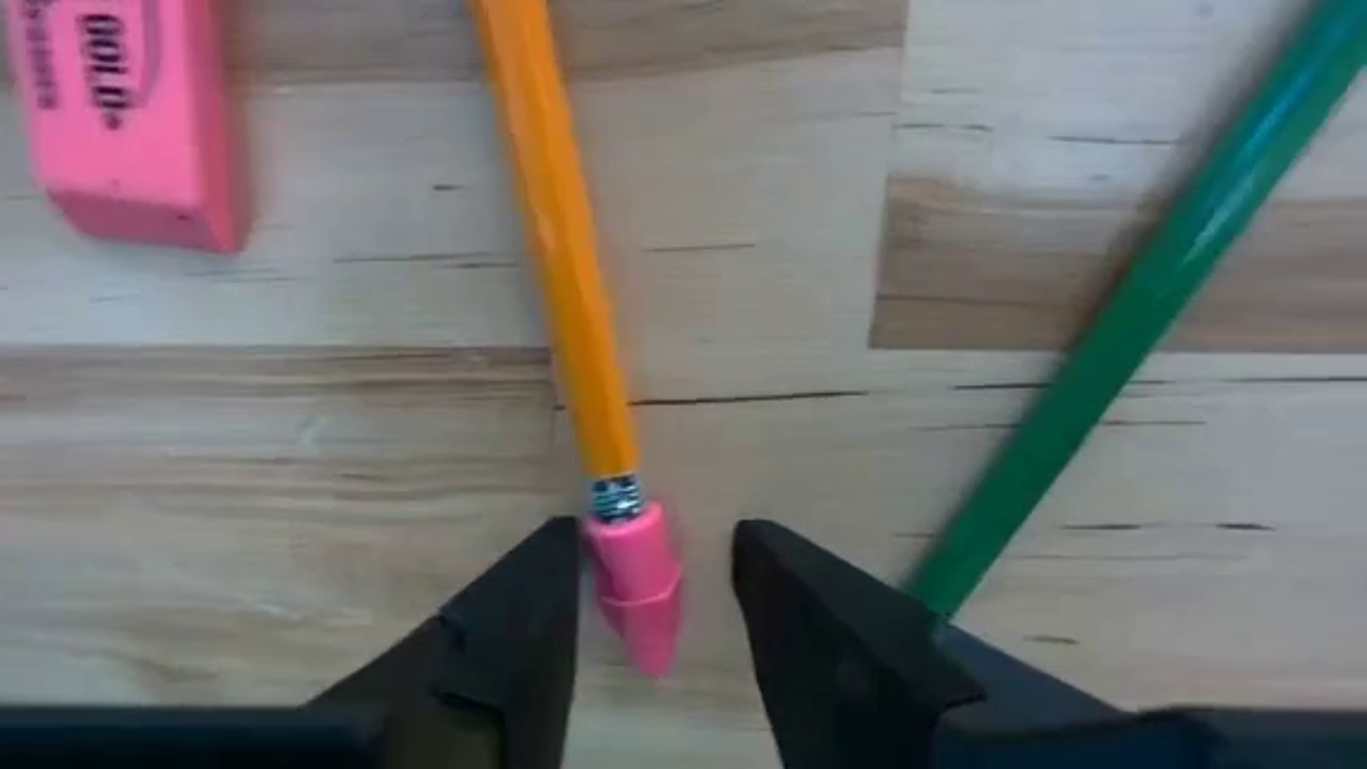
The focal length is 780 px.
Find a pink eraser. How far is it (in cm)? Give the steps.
Position in the image: (125, 104)
Opposite edges: (29, 126), (239, 107)
Apparent size = sqrt((239 - 29)^2 + (126 - 107)^2) = 211 px
Actual size ≈ 2.4 cm
Distance from the camera = focal length * actual size / apparent size = 780 * 2.4 / 211 = 8.9 cm
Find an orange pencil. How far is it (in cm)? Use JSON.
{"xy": [556, 223], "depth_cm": 8.2}
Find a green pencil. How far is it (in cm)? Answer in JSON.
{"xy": [1128, 343], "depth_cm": 8.2}
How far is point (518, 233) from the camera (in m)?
0.086
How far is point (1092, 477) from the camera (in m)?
0.089
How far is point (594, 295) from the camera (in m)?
0.085
